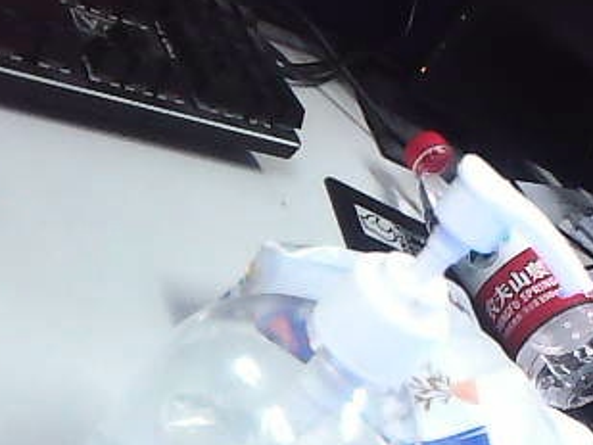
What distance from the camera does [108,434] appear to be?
0.239 meters

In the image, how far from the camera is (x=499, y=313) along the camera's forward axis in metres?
0.528

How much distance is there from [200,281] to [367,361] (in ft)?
0.674

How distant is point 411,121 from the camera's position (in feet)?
2.471

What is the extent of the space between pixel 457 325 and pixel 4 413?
17.3cm

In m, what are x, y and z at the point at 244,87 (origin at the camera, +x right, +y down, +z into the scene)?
(-0.028, -0.074, 0.497)

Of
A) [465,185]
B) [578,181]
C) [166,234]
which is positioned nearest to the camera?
[465,185]

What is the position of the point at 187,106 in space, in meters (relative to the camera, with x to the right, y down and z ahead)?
(-0.057, -0.060, 0.469)

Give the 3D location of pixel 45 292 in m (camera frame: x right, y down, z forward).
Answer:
(-0.097, 0.027, 0.343)

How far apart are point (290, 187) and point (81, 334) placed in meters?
0.233

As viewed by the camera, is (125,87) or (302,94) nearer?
(125,87)

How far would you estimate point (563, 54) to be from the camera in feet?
2.370

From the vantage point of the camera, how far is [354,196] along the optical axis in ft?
1.936

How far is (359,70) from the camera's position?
762mm

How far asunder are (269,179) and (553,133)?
1.132ft

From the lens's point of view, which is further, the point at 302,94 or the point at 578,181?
the point at 578,181

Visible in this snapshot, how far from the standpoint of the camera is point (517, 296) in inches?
20.59

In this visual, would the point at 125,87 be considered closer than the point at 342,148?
Yes

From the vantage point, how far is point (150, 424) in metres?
0.225

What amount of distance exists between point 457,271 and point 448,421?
0.885ft

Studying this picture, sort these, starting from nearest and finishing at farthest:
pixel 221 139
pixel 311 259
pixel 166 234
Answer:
pixel 311 259, pixel 166 234, pixel 221 139

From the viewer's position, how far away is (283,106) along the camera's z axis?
0.508 meters

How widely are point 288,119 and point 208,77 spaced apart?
2.14 inches
